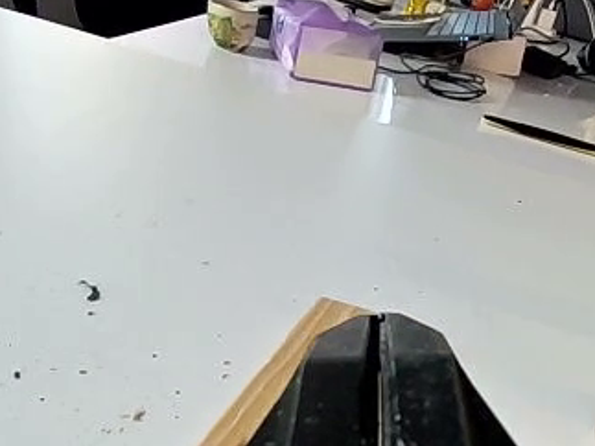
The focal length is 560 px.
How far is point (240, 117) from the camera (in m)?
0.47
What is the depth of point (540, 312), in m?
0.33
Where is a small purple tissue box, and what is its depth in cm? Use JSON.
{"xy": [330, 50], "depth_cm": 59.6}
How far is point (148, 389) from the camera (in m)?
0.21
